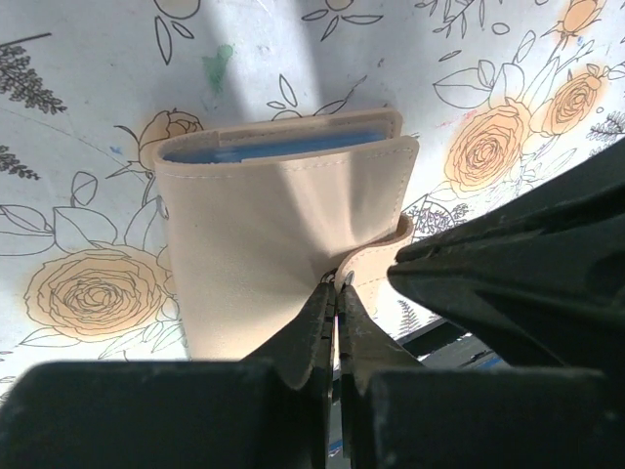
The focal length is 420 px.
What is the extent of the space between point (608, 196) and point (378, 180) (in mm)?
70

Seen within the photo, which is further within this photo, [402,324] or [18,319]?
[402,324]

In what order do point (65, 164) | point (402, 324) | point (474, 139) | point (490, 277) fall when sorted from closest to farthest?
point (490, 277), point (65, 164), point (474, 139), point (402, 324)

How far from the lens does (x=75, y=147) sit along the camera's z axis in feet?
0.347

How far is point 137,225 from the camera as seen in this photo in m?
0.125

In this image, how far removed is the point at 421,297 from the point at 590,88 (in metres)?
0.118

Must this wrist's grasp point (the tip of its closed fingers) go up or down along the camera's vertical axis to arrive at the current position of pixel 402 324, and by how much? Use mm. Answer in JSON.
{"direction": "down", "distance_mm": 28}

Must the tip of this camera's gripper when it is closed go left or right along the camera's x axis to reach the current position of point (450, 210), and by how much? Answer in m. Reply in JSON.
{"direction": "right", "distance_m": 0.051}

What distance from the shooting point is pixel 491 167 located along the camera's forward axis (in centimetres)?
16.9

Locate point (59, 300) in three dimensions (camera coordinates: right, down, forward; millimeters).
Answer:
(-77, 20, 132)

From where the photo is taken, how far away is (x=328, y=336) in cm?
9.6

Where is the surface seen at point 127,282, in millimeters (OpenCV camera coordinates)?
(-58, 15, 137)

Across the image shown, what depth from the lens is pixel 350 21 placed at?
0.361ft

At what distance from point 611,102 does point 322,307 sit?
15.8 cm

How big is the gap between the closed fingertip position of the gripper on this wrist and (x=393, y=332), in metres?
0.090

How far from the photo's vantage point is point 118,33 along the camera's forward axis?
9.4 cm

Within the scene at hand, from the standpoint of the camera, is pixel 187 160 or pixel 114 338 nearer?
pixel 187 160

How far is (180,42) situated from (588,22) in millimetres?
136

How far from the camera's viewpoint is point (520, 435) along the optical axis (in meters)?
0.029

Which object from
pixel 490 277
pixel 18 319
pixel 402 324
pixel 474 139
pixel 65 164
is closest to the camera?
pixel 490 277

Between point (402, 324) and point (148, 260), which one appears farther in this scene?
point (402, 324)

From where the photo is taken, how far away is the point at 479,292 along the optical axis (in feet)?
0.310

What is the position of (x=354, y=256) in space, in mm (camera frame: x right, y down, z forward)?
(14, 7, 142)

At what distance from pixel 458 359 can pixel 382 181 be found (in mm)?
198

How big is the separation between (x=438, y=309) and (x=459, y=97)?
7.2 cm

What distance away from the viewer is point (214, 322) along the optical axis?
144mm

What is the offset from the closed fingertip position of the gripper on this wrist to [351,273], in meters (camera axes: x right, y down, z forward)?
(0.006, -0.007, -0.003)
